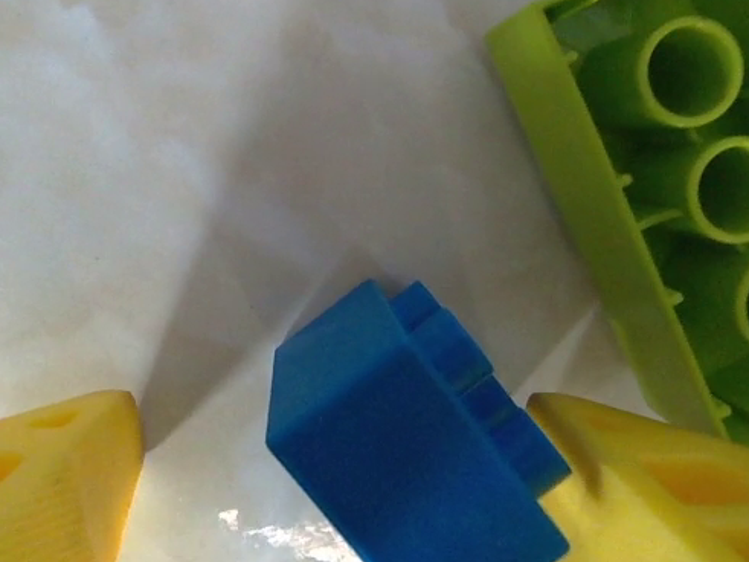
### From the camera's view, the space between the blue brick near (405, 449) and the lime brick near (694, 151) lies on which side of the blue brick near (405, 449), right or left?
Right

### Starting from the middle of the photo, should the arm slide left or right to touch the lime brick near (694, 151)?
Right

